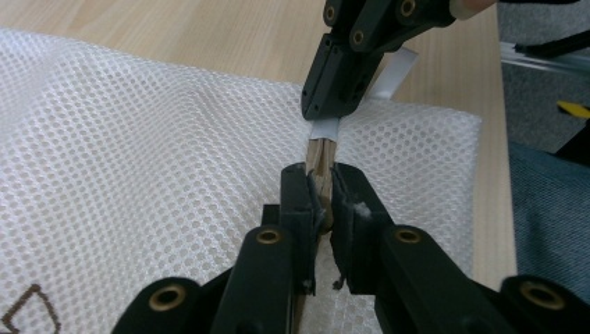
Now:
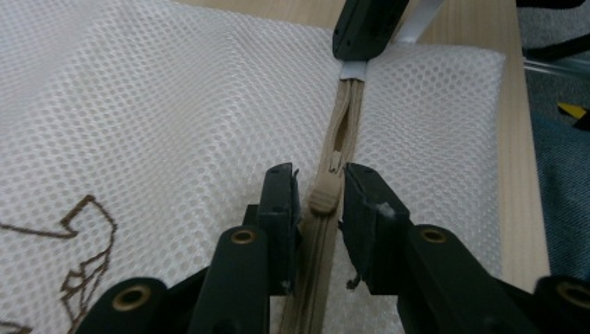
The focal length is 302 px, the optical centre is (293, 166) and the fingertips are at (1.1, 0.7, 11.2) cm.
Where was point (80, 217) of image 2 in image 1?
[22, 313]
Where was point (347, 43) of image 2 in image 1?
[315, 108]
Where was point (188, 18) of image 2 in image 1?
[150, 76]
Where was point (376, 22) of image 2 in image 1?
[345, 88]
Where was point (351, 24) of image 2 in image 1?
[318, 88]
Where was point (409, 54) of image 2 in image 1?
[382, 115]
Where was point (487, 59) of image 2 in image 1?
[463, 122]
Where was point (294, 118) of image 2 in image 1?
[259, 180]
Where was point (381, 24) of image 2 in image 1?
[349, 91]
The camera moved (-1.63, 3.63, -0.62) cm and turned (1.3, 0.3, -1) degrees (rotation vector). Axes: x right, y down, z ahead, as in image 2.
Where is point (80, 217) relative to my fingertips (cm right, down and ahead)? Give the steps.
Same point in image 1: (22, 313)
Lens distortion: small
Corrected for the turn = (22, 313) rotated by (-1.3, -0.3, 1) degrees = (13, 317)
Parallax in y = 317 - 217 = 100 px
Pixels from centre = 317 - 166 = 151 px
Depth = (focal length · move down - pixels from centre · move ahead) / parallax = (302 · 3.63 - 151 · (-0.62)) / 100 = (1096.26 - (-93.62)) / 100 = 1189.88 / 100 = 11.9 cm
Right of the camera = (x - centre x) · depth / focal length = (80 - 293) · 11.9 / 302 = -8.4 cm
Down from the camera = (y - centre y) · depth / focal length = (217 - 166) · 11.9 / 302 = 2.0 cm
From the fingertips = (right, down, depth) - fingertips = (-8.4, 2.0, 11.9) - (1.1, 0.7, 11.2) = (-9.5, 1.3, 0.7) cm
Would closing now pinch that exact spot? no
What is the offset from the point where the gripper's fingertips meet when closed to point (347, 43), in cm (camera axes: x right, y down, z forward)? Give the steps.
Same point in image 1: (315, 108)
Lens distortion: small
Corrected for the turn = (315, 108) rotated by (-1.3, -0.3, 1) degrees = (314, 115)
Parallax in y = 115 - 43 = 72 px
Pixels from centre = 115 - 166 = -51 px
Depth = (focal length · move down - pixels from centre · move ahead) / parallax = (302 · 3.63 - (-51) · (-0.62)) / 72 = (1096.26 - 31.62) / 72 = 1064.64 / 72 = 14.8 cm
Right of the camera = (x - centre x) · depth / focal length = (347 - 293) · 14.8 / 302 = 2.6 cm
Down from the camera = (y - centre y) · depth / focal length = (43 - 166) · 14.8 / 302 = -6.0 cm
From the fingertips = (right, down, depth) - fingertips = (2.6, -6.0, 14.8) - (1.1, 0.7, 11.2) = (1.5, -6.7, 3.6) cm
Would closing now pinch that exact spot? no
